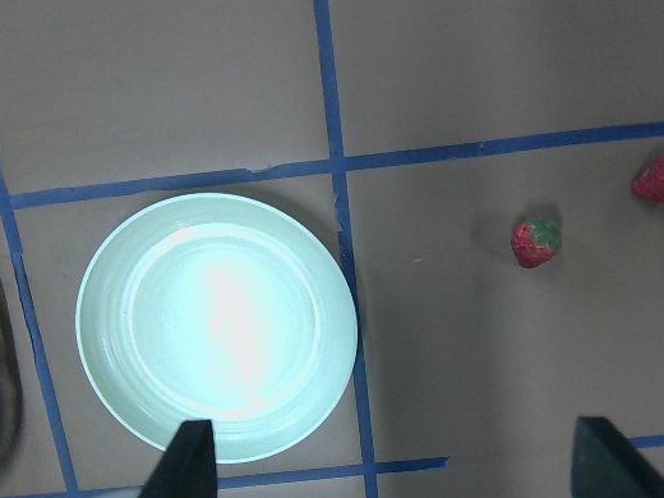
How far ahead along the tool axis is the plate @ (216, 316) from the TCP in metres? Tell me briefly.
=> Roughly 0.271 m.
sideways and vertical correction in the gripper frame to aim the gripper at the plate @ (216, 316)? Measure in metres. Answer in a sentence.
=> Shift 0.115 m to the left and 0.038 m down.
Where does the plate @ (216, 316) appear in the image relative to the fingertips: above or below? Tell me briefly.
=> The plate @ (216, 316) appears above the fingertips in the image.
